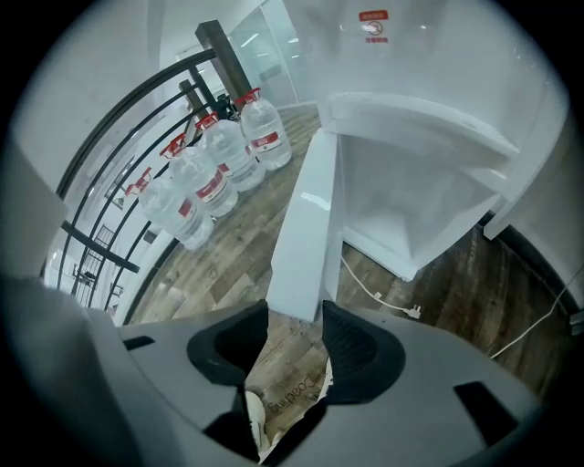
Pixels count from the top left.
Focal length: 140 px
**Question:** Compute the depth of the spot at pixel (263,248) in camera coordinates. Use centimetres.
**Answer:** 61.0 centimetres

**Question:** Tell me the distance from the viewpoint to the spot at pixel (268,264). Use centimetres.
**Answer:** 56.1 centimetres

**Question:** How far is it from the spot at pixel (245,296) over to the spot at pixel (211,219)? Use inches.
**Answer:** 23.2 inches

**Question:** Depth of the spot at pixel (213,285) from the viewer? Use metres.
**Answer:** 0.587 metres

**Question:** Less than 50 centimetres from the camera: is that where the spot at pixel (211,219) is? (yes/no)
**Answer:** no

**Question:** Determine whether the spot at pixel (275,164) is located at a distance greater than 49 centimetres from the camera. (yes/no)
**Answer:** yes

